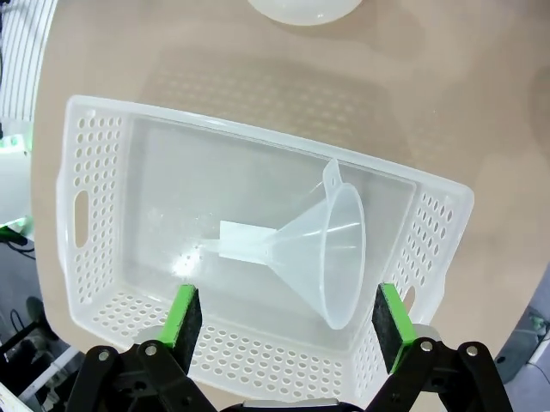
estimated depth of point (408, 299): 26.3 centimeters.
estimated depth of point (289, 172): 25.2 centimeters.
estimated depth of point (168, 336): 10.0 centimeters.
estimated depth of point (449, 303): 26.0 centimeters.
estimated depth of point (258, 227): 26.9 centimeters.
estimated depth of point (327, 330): 28.7 centimeters.
